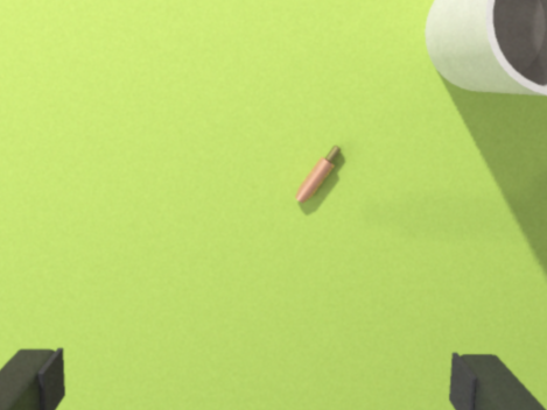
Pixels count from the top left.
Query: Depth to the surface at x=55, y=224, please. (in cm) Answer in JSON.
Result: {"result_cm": 39.5}
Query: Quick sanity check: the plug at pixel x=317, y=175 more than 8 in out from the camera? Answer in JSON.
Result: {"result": true}
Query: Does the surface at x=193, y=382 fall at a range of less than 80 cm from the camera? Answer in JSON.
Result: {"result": true}
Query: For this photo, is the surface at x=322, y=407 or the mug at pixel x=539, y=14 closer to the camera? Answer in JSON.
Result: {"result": "mug at pixel x=539, y=14"}
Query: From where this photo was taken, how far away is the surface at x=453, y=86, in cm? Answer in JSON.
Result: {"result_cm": 37.4}
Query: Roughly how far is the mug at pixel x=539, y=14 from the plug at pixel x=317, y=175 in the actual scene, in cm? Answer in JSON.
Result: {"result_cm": 16.1}
